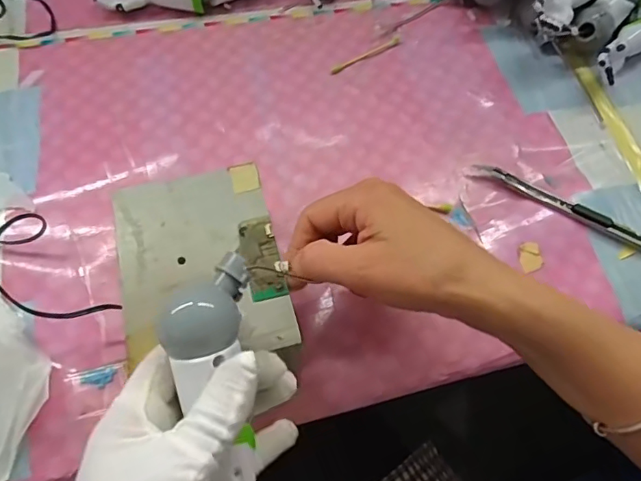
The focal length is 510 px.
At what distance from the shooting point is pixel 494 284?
255 millimetres

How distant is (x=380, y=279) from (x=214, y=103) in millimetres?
238

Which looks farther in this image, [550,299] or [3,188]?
[3,188]

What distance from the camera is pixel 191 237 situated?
30.6cm

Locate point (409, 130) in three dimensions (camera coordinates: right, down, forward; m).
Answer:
(0.072, -0.089, 0.413)

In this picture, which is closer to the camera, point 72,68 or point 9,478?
point 9,478

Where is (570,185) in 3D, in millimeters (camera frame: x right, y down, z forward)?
(192, -42, 394)

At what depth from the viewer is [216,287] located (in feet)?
0.779

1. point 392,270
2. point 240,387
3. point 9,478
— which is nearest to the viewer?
point 240,387

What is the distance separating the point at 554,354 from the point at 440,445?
36.71 inches

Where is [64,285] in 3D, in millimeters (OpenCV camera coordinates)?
(-171, 30, 342)

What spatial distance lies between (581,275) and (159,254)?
0.291 metres

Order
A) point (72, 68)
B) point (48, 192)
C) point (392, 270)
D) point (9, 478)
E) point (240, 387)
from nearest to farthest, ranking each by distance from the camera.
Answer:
1. point (240, 387)
2. point (392, 270)
3. point (9, 478)
4. point (48, 192)
5. point (72, 68)

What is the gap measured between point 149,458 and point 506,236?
0.913ft

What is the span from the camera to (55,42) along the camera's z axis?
446 mm

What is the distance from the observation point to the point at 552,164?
40.4 centimetres

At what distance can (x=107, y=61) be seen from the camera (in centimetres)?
43.6

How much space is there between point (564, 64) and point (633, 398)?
0.310 metres

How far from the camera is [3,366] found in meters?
0.293

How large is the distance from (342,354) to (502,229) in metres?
0.150

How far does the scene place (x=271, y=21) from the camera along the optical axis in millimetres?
466

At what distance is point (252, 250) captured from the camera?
0.299 m

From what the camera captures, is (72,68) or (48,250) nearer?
(48,250)
